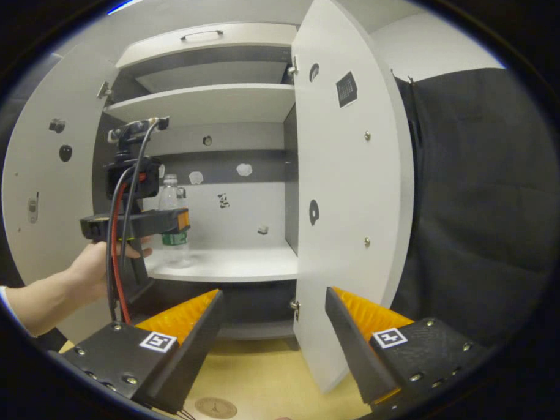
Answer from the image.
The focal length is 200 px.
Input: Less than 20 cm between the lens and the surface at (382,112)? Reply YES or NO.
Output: YES
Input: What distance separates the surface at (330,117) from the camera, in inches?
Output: 8.4 in
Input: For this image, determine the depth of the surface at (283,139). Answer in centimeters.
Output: 60.8 cm
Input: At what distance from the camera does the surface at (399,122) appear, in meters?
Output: 0.106 m
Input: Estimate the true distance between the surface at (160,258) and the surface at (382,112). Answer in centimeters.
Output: 52.8 cm
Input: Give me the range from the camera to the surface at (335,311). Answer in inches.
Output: 4.6 in
